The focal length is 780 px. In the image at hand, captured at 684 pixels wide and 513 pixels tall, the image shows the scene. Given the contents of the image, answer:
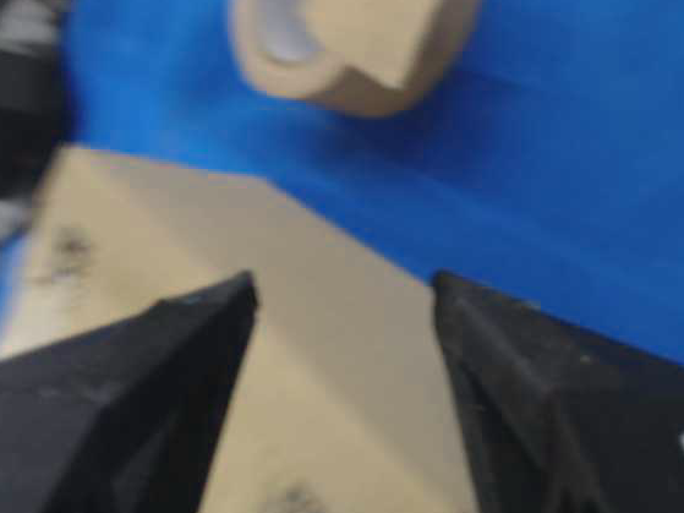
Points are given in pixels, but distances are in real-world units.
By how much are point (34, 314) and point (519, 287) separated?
0.642ft

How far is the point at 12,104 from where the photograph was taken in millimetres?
495

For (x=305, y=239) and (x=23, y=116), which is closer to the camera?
(x=305, y=239)

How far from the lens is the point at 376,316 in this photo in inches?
10.02

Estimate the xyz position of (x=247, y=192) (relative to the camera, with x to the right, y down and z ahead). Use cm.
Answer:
(-4.1, -2.8, 33.9)

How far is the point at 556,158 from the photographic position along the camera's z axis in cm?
26.7

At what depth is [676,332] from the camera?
0.23m

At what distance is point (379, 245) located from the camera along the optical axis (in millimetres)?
323

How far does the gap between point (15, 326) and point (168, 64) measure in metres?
0.19

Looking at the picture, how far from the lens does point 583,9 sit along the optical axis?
26.6 centimetres

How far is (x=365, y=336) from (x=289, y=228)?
0.290ft

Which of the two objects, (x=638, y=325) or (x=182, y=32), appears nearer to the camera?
(x=638, y=325)

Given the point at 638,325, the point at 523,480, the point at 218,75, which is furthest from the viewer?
the point at 218,75

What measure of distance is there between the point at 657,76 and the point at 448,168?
8.4 centimetres

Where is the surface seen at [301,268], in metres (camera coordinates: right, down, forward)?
(-0.014, 0.004, 0.270)

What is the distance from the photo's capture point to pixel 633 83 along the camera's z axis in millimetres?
250

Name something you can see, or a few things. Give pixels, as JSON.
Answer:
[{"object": "box", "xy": [322, 402]}]

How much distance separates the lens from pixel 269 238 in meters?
0.29
